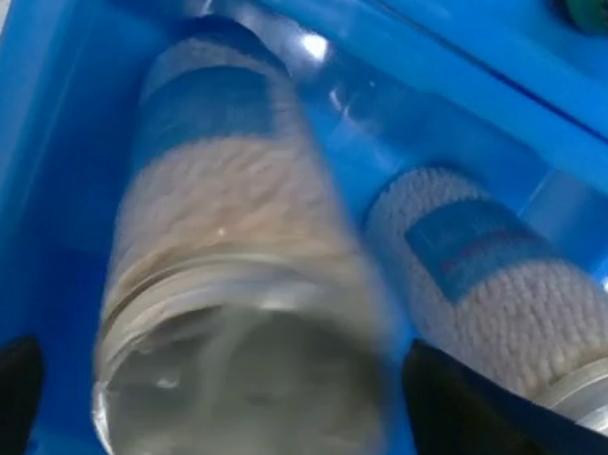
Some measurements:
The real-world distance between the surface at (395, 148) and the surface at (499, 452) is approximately 190 millimetres.
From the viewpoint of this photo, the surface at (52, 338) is 207 millimetres away.
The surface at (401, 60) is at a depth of 142 millimetres.
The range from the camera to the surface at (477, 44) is 145 millimetres.
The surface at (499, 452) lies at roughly 94 millimetres from the camera.
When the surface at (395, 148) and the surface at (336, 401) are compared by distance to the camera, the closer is the surface at (336, 401).
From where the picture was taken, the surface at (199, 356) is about 112 millimetres away.
